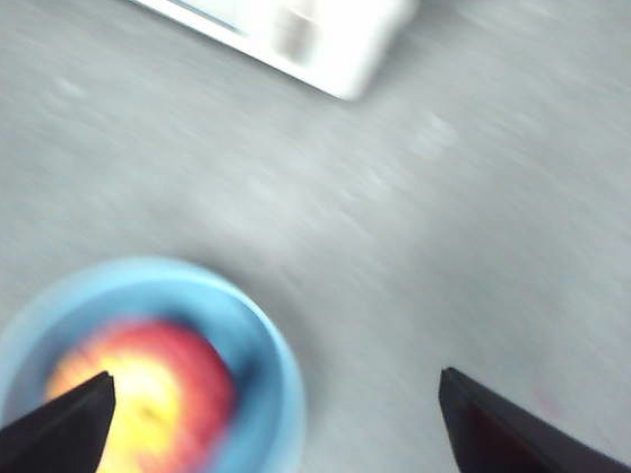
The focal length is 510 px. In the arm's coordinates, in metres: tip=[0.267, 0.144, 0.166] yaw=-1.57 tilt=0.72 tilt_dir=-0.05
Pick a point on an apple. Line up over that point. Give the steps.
Apple: at (172, 380)
Where the gripper would land: (266, 412)
Offset right in the picture ≈ -0.037 m
Offset up in the picture ≈ 0.009 m
Picture right, in the arm's axes = (cos(yaw), sin(yaw)) = (cos(-1.57), sin(-1.57)) = (0.001, -1.000)
Picture up, in the arm's axes = (-sin(yaw), cos(yaw)) = (1.000, 0.001)
Move = offset right × picture right + offset up × picture up = -0.037 × (0.001, -1.000) + 0.009 × (1.000, 0.001) = (0.009, 0.037) m
Target = tip + move = (0.267, 0.144) + (0.009, 0.037) = (0.276, 0.181) m
Length of the move = √(0.009² + 0.037²) = 0.038 m
Lined up to begin with (within 0.02 m)? 0.038 ≥ 0.02, so no
